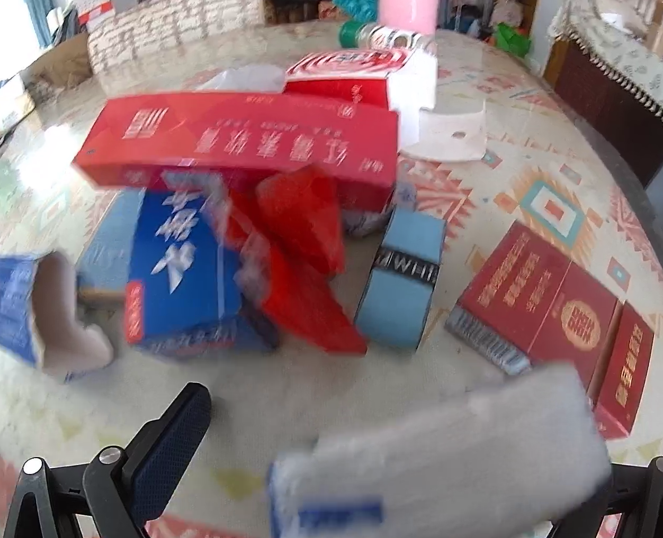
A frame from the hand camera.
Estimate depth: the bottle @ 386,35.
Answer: 27.0cm
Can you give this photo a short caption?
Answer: Boxes and wrappers on a patterned table
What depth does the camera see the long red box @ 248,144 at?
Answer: 10.8cm
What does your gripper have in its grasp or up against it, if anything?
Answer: A whitish, blurry package with blue markings, apparently against the right finger
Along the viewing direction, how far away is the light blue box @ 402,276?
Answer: 12.1cm
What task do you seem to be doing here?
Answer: You seem to be picking up and sorting or clearing packages and wrappers from a cluttered table.
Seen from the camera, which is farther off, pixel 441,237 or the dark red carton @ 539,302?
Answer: Pixel 441,237
